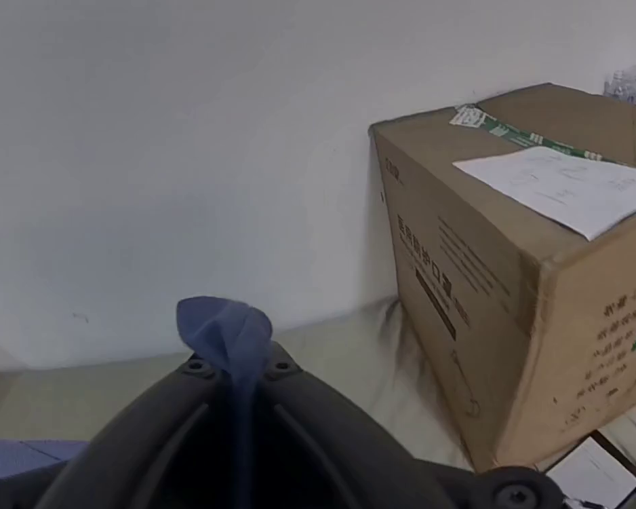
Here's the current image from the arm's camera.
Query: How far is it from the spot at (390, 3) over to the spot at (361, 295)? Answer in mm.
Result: Roughly 764 mm in a straight line.
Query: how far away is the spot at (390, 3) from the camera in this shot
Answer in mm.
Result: Around 740 mm.
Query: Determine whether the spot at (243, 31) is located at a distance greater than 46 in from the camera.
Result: no
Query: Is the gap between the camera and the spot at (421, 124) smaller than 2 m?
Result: yes
